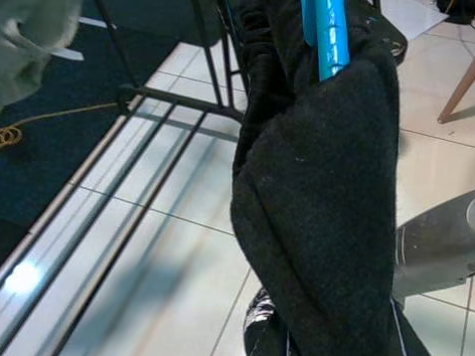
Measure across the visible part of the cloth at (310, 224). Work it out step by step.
Real size: about 2.9 cm
Edges: (233, 222), (394, 228)
Size in pixels = sqrt((394 - 233)^2 + (228 - 222)^2) = 161 px
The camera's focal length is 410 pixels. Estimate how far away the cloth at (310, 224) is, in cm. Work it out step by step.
Distance = focal length * real size / size in pixels = 410 * 2.9 / 161 = 7.4 cm
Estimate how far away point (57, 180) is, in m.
1.124
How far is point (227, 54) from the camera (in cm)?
105.1
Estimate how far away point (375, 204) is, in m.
0.071
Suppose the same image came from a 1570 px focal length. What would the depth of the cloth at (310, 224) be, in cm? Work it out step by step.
Distance = focal length * real size / size in pixels = 1570 * 2.9 / 161 = 28.3 cm
